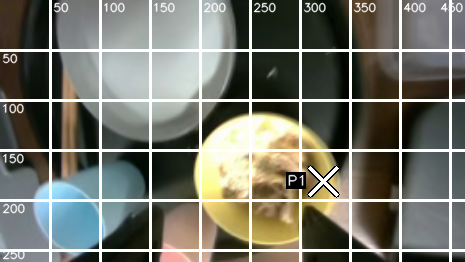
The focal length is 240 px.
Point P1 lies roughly 5.2in from the fingertips.
